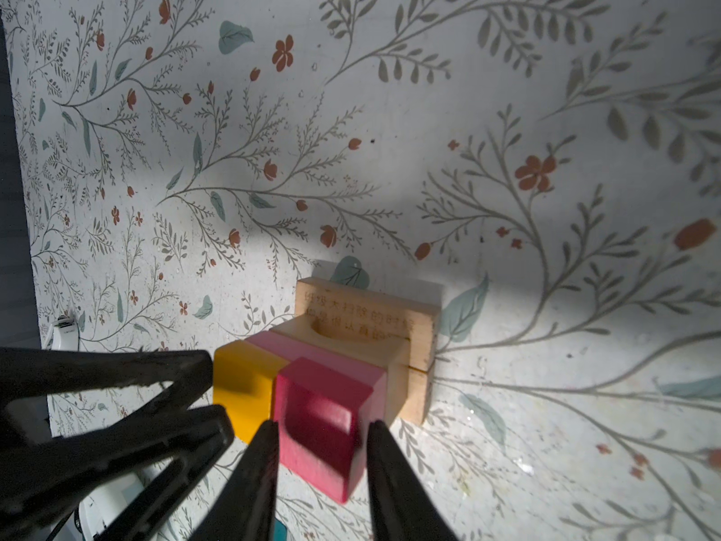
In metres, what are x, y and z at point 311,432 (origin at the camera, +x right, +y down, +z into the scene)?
(-0.016, 0.047, 0.093)

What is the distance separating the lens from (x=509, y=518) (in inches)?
5.76

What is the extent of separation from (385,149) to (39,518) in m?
0.162

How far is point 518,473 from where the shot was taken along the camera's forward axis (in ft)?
0.466

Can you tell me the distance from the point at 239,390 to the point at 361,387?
1.84 inches

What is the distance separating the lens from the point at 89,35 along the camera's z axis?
256 millimetres

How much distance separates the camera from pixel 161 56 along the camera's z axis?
21.3 centimetres

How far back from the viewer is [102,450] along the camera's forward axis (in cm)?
6.9

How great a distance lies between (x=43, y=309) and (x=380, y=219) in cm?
55.8

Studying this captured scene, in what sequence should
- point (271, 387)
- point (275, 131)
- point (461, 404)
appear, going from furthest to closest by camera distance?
point (275, 131) > point (461, 404) > point (271, 387)

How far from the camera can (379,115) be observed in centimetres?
14.8

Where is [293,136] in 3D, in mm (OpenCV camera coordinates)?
(-40, -73, 171)

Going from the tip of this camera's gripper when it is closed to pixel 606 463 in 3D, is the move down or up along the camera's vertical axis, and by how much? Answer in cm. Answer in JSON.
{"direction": "down", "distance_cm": 1.9}

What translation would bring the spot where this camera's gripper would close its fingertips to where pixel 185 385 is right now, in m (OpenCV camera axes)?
(-0.055, -0.007, 0.016)

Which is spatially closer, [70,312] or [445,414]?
[445,414]

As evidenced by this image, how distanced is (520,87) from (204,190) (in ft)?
0.645

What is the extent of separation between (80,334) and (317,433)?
0.433 metres

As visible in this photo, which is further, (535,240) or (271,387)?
(535,240)

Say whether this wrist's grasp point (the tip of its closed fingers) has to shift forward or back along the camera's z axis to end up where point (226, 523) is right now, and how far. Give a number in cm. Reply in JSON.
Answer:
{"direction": "back", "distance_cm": 3.8}

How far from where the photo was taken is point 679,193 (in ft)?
0.360

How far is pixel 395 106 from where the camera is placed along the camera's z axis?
0.472 feet

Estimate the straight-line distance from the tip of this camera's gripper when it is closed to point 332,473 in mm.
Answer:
10

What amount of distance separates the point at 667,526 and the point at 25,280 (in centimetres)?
76.5

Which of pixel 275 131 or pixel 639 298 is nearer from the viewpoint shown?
pixel 639 298

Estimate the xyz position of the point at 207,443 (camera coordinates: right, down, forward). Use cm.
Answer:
(-4.7, 5.0, 8.9)

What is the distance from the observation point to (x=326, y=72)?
156 mm

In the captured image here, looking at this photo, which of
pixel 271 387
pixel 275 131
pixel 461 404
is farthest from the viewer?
pixel 275 131
